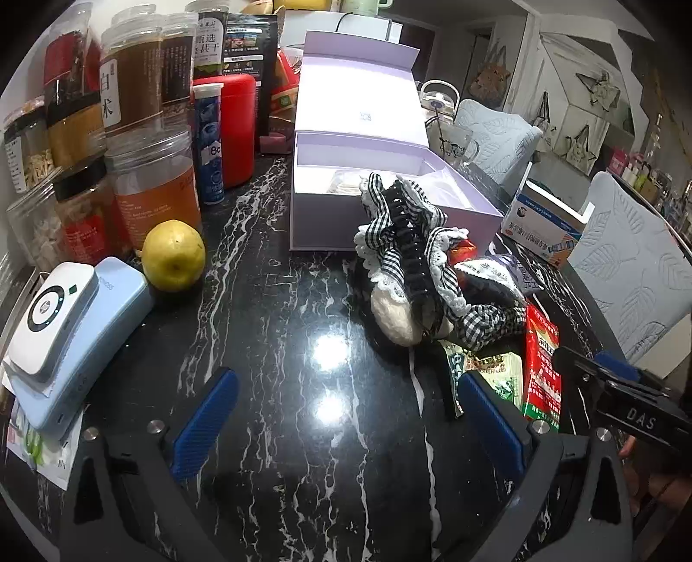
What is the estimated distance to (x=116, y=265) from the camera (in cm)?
15.5

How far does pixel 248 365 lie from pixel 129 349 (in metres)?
0.096

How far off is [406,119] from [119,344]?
0.495 m

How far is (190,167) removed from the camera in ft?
0.609

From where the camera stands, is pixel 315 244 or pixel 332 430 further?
pixel 315 244

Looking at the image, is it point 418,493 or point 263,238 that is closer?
point 418,493

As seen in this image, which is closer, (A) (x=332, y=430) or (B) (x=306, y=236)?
(A) (x=332, y=430)

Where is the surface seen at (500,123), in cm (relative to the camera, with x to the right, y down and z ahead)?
(49.8, -54.1, 61.4)

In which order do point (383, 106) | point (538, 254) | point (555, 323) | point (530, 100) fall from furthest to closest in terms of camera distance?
point (530, 100) > point (383, 106) > point (538, 254) > point (555, 323)

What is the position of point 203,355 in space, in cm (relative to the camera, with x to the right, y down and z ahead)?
(-9.3, 4.1, 15.5)

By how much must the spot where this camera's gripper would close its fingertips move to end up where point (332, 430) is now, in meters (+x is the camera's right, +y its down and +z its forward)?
(-0.007, 0.044, 0.007)

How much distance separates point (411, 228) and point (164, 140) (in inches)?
7.96

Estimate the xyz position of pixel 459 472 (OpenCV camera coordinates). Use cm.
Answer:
(7.0, 11.0, 12.4)

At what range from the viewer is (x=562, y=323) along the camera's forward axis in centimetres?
22.9

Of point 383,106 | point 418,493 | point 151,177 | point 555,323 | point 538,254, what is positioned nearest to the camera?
point 418,493

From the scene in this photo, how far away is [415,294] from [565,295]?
27.5 centimetres

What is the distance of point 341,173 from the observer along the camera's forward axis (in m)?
0.343

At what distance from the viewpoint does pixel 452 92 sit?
45.4cm

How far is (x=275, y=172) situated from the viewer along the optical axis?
36.1 cm

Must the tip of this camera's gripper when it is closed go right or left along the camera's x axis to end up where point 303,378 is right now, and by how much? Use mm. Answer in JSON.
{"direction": "left", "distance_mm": 25}

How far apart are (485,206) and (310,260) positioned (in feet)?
0.703

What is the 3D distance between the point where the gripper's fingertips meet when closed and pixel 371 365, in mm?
46

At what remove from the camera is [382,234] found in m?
0.180

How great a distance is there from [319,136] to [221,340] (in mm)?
329

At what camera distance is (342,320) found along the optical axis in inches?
7.59

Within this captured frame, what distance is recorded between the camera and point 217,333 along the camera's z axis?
0.168 meters

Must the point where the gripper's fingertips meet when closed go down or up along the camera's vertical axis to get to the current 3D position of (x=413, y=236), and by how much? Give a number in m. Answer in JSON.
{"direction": "up", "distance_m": 0.074}
